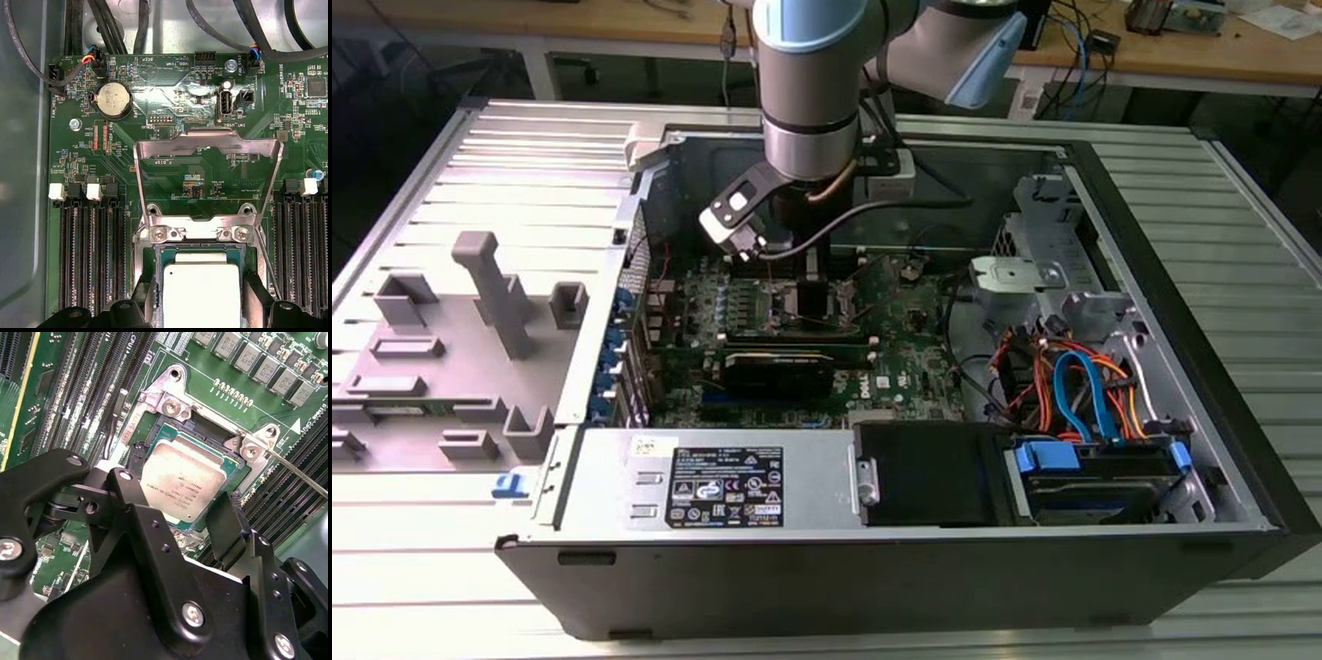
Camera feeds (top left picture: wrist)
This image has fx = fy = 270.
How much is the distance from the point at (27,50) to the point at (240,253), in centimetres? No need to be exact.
16 centimetres
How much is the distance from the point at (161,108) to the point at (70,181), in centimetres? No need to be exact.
7 centimetres
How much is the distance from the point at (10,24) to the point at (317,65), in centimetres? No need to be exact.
17 centimetres
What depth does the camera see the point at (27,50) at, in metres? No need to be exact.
0.15 metres
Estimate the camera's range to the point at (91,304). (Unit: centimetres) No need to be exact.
15 centimetres
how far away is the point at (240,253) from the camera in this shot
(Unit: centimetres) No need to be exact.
15 centimetres
